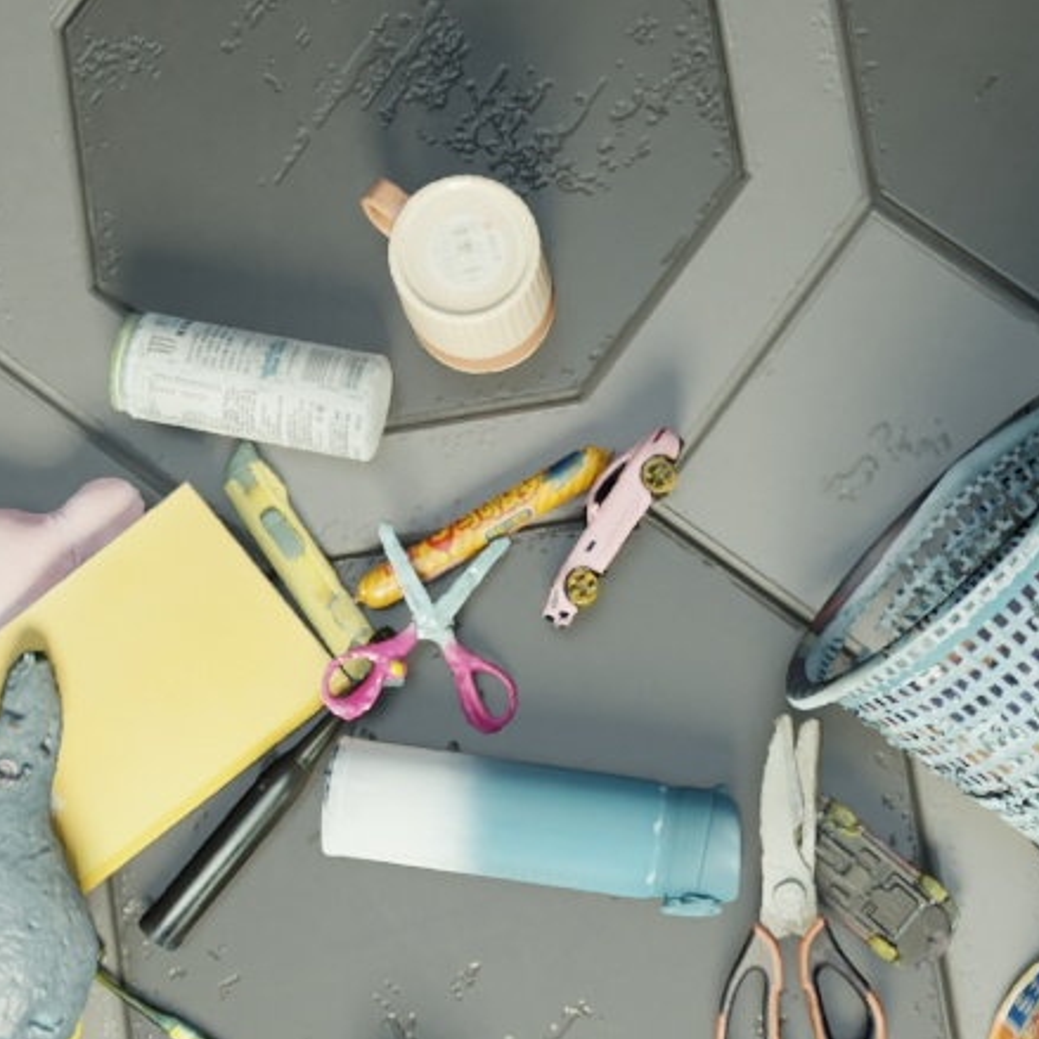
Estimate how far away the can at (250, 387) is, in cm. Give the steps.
Edge pixels: (111, 359), (390, 410)
True size ≈ 15.4 cm
Size in the image = √((390 - 111)² + (410 - 359)²) = 284 px
Focal length ≈ 2170 px
Depth = focal length · true size / size in the image = 2170 · 15.4 / 284 = 117.7 cm
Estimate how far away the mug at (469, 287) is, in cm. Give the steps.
Edge pixels: (461, 174), (463, 373)
True size ≈ 10.6 cm
Size in the image = √((463 - 461)² + (373 - 174)²) = 199 px
Depth = focal length · true size / size in the image = 2170 · 10.6 / 199 = 115.6 cm
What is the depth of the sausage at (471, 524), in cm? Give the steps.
Edge pixels: (356, 599), (609, 454)
True size ≈ 15.9 cm
Size in the image = √((609 - 356)² + (599 - 454)²) = 292 px
Depth = focal length · true size / size in the image = 2170 · 15.9 / 292 = 118.2 cm
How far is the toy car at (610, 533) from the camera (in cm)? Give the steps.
Edge pixels: (672, 429), (544, 615)
True size ≈ 12.0 cm
Size in the image = √((672 - 544)² + (615 - 429)²) = 226 px
Depth = focal length · true size / size in the image = 2170 · 12.0 / 226 = 115.2 cm
